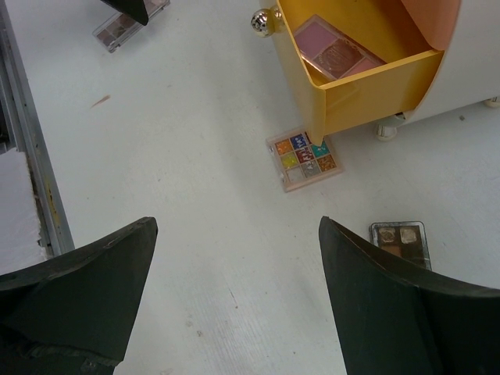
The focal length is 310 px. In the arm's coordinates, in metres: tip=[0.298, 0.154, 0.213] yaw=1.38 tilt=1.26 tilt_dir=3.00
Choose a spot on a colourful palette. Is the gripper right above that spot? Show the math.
Colourful palette: pixel (305, 158)
Spot straight below the gripper: (274, 272)
Gap right in the image ≈ 0.041 m
Gap up in the image ≈ 0.128 m
Image right, in the arm's axes = (cos(yaw), sin(yaw)) = (cos(1.38), sin(1.38)) = (0.190, 0.982)
Image up, in the arm's axes = (-sin(yaw), cos(yaw)) = (-0.982, 0.190)
Move = gap right × image right + gap up × image up = 0.041 × (0.190, 0.982) + 0.128 × (-0.982, 0.190) = (-0.118, 0.065) m
Target = tip + move = (0.298, 0.154) + (-0.118, 0.065) = (0.180, 0.219) m
Length of the move = √((-0.118)² + 0.065²) = 0.135 m
Lined up (within 0.02 m)? 0.135 ≥ 0.02, so no
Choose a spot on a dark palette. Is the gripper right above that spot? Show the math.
Dark palette: pixel (401, 242)
Spot straight below the gripper: (274, 272)
Gap right in the image ≈ 0.131 m
Gap up in the image ≈ 0.026 m
Image right, in the arm's axes = (cos(yaw), sin(yaw)) = (cos(1.38), sin(1.38)) = (0.190, 0.982)
Image up, in the arm's axes = (-sin(yaw), cos(yaw)) = (-0.982, 0.190)
Move = gap right × image right + gap up × image up = 0.131 × (0.190, 0.982) + 0.026 × (-0.982, 0.190) = (-0.001, 0.134) m
Target = tip + move = (0.298, 0.154) + (-0.001, 0.134) = (0.297, 0.288) m
Length of the move = √((-0.001)² + 0.134²) = 0.134 m
Lined up (within 0.02 m)? 0.134 ≥ 0.02, so no
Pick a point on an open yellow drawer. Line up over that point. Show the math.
Open yellow drawer: pixel (367, 86)
Spot straight below the gripper: (274, 272)
Gap right in the image ≈ 0.080 m
Gap up in the image ≈ 0.100 m
Image right, in the arm's axes = (cos(yaw), sin(yaw)) = (cos(1.38), sin(1.38)) = (0.190, 0.982)
Image up, in the arm's axes = (-sin(yaw), cos(yaw)) = (-0.982, 0.190)
Move = gap right × image right + gap up × image up = 0.080 × (0.190, 0.982) + 0.100 × (-0.982, 0.190) = (-0.083, 0.098) m
Target = tip + move = (0.298, 0.154) + (-0.083, 0.098) = (0.215, 0.252) m
Length of the move = √((-0.083)² + 0.098²) = 0.128 m
Lined up to begin with (within 0.02 m)? 0.128 ≥ 0.02, so no
